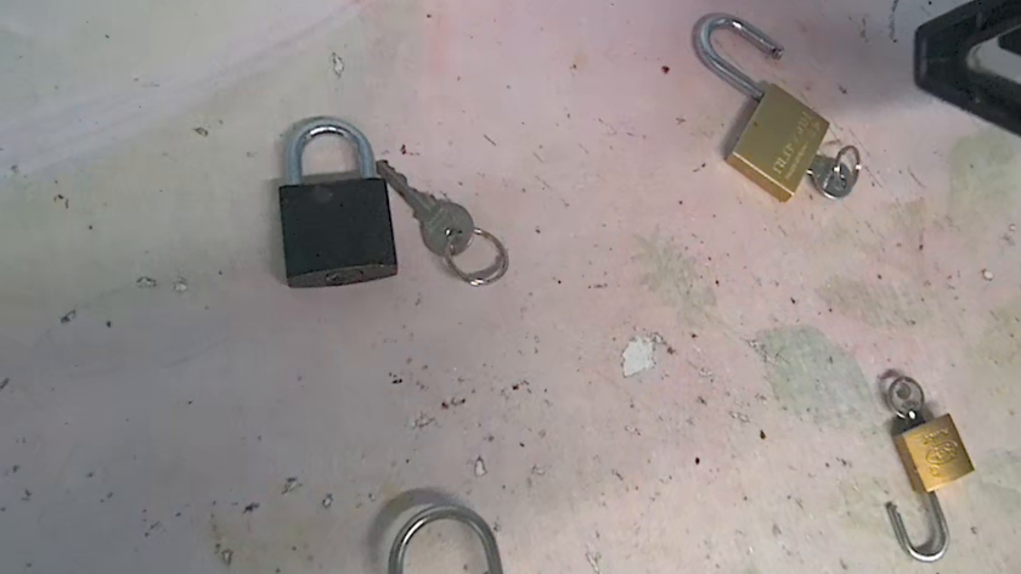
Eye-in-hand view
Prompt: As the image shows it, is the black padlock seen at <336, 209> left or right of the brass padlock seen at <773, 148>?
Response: left

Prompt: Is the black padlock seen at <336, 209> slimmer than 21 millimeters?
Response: no

